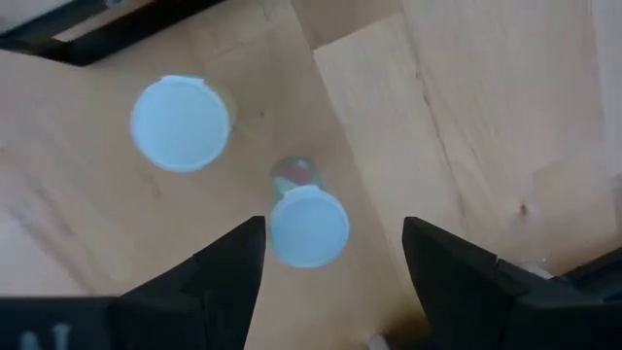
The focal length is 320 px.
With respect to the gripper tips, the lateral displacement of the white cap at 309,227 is 0.4 inches left.
